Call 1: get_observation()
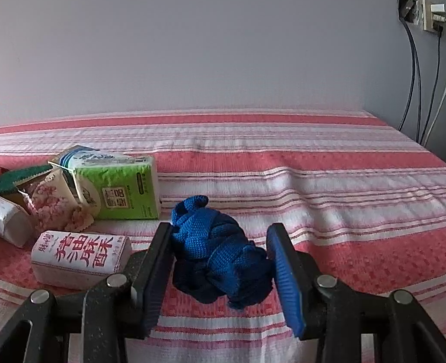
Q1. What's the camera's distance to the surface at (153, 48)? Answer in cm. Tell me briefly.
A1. 45.2 cm, roughly.

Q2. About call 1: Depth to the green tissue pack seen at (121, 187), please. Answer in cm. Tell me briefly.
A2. Roughly 19.3 cm.

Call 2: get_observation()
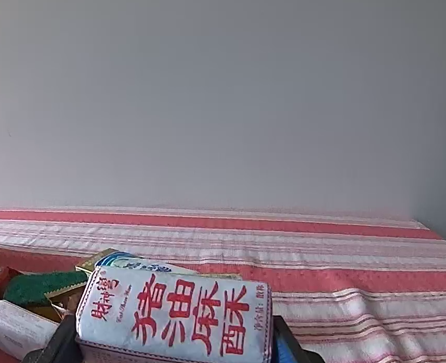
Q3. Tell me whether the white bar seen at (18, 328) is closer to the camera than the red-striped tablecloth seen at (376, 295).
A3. yes

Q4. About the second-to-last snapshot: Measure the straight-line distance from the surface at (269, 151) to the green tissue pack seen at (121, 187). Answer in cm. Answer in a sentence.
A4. I'd say 19.4 cm.

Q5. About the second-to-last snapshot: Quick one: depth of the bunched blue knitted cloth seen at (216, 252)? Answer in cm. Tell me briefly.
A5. About 9.8 cm from the camera.

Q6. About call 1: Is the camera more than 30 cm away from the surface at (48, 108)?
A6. yes

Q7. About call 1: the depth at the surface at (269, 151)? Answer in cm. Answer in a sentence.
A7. It's roughly 32.6 cm from the lens.

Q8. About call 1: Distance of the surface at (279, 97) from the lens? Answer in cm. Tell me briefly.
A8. Estimated at 51.5 cm.

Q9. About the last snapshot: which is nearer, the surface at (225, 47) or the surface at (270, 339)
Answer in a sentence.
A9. It looks like the surface at (270, 339) is nearer.

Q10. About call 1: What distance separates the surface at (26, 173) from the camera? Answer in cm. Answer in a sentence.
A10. I'd say 21.4 cm.

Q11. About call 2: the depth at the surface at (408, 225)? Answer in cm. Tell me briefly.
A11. 51.0 cm or so.

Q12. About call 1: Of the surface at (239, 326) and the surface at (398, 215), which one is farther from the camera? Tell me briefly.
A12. Probably the surface at (398, 215).

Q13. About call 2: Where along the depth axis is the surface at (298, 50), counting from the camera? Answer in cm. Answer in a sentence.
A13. It's roughly 50.1 cm from the lens.

